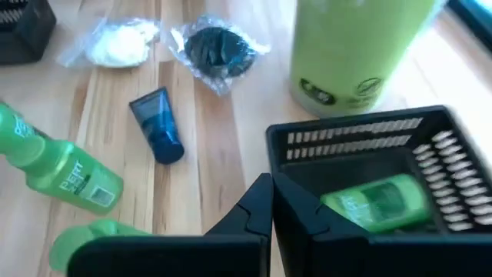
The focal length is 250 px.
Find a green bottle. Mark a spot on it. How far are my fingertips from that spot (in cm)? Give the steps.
Where the fingertips would meet: at (275, 181), depth ~ 10.9 cm
Green bottle: at (65, 174), depth ~ 17.1 cm
Forward = object depth - fingertip depth = 17.1 - 10.9 = 6.2 cm
Right of the fingertips ~ -13.9 cm
Down from the fingertips ~ 0.6 cm
Distance = sqrt(forward**2 + right**2 + down**2) = sqrt(6.2**2 + (-13.9)**2 + 0.6**2) = 15.2 cm
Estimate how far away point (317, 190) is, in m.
0.226
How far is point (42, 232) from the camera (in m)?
0.222
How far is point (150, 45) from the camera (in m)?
0.331
